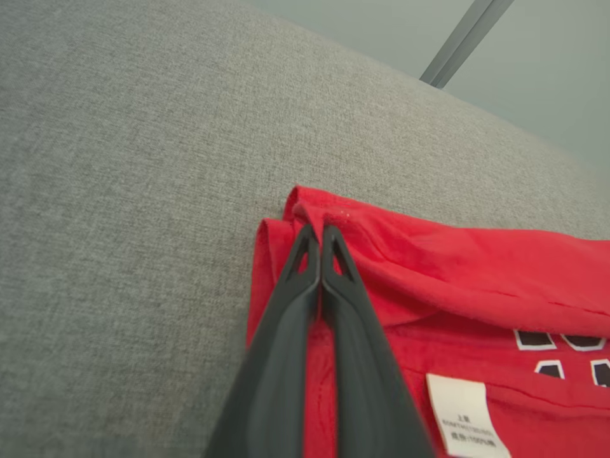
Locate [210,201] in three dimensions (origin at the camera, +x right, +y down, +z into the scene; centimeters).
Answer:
(-4.2, -1.2, 13.7)

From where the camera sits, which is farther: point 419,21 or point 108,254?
point 419,21

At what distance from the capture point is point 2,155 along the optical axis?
0.382 ft

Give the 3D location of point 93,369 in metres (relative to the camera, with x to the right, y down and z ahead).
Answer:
(-0.065, 0.043, 0.095)

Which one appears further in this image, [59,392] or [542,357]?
[542,357]

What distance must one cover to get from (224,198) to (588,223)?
1.035ft

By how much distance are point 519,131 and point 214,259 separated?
0.384 m

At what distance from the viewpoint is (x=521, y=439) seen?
130mm

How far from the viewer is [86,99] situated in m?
0.143

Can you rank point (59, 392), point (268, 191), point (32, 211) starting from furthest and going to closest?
1. point (268, 191)
2. point (32, 211)
3. point (59, 392)

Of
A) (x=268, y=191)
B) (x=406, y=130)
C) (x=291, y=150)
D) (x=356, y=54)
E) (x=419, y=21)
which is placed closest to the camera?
(x=268, y=191)

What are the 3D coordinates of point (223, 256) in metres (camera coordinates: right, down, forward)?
(-0.033, 0.011, 0.127)

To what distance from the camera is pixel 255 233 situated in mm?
137

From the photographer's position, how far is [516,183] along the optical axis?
251 mm

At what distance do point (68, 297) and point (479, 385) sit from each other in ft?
0.532

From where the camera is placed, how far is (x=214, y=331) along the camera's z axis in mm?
112

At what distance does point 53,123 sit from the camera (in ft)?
0.430

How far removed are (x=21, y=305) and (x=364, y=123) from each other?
20.2cm

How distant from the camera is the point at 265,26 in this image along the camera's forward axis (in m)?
0.244

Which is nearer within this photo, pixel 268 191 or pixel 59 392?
pixel 59 392

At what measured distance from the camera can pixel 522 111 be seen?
2.249ft

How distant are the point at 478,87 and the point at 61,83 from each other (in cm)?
74.2

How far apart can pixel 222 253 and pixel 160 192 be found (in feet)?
0.124
